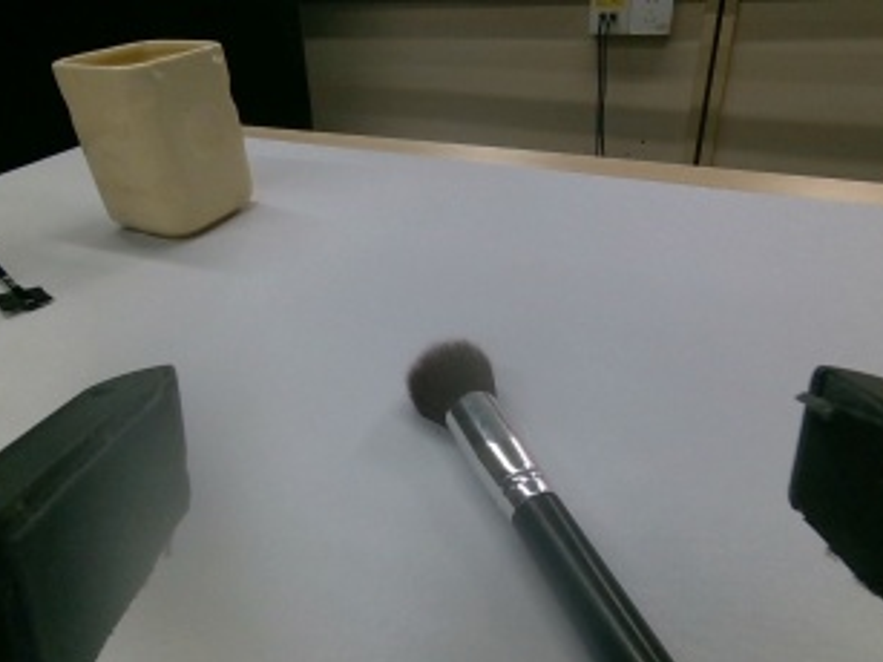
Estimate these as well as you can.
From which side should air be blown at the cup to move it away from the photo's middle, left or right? right
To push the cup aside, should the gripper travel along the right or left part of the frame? left
